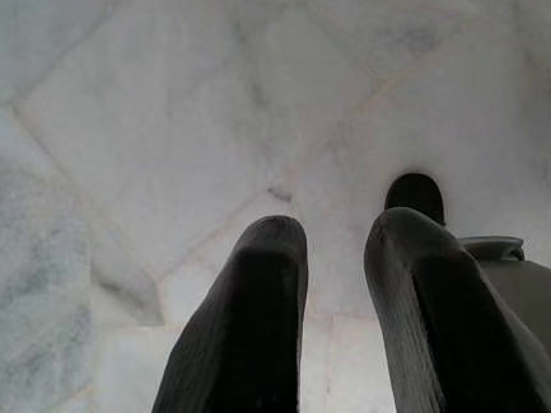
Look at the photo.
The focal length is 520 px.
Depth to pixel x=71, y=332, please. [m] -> Looking through the camera, pixel x=71, y=332 is about 0.737 m away.
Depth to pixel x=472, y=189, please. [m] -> Looking through the camera, pixel x=472, y=189 is about 0.630 m away.
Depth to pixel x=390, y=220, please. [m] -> Looking through the camera, pixel x=390, y=220 is about 0.093 m away.
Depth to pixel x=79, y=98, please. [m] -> Looking through the camera, pixel x=79, y=98 is about 0.713 m away.
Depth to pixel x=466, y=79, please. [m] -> Looking through the camera, pixel x=466, y=79 is about 0.626 m away.
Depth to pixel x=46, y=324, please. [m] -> Looking through the camera, pixel x=46, y=324 is about 0.743 m away.
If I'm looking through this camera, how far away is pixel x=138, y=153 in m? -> The image puts pixel x=138, y=153 at a depth of 0.703 m.
